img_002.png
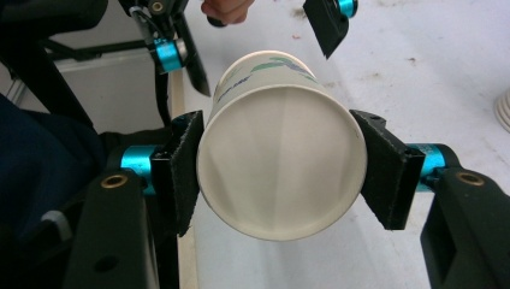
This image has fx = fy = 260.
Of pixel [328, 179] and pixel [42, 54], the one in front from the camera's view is pixel [328, 179].
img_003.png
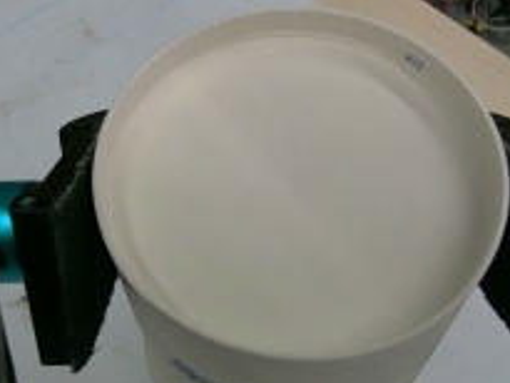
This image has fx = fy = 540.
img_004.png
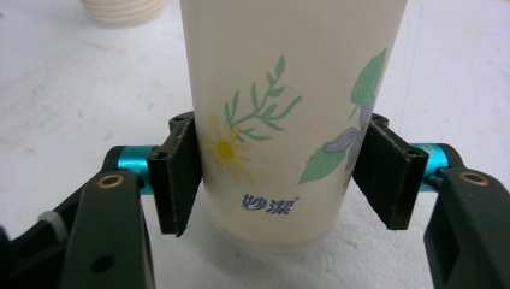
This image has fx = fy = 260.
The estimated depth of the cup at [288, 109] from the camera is 6.2 centimetres.
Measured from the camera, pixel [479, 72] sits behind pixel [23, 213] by 6.3 centimetres.
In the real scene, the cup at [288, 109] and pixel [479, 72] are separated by 20.4 centimetres, point to point.
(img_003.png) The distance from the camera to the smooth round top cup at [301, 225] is 8.4 centimetres.
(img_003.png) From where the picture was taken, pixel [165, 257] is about 8.2 centimetres away.
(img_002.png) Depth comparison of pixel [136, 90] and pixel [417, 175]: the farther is pixel [136, 90].
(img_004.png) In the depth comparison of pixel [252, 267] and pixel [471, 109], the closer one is pixel [252, 267].
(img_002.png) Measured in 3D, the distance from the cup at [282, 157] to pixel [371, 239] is 14.6 centimetres.
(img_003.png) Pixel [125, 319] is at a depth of 25.1 centimetres.
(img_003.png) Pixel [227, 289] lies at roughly 7.9 centimetres from the camera.
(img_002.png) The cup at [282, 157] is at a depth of 8.3 centimetres.
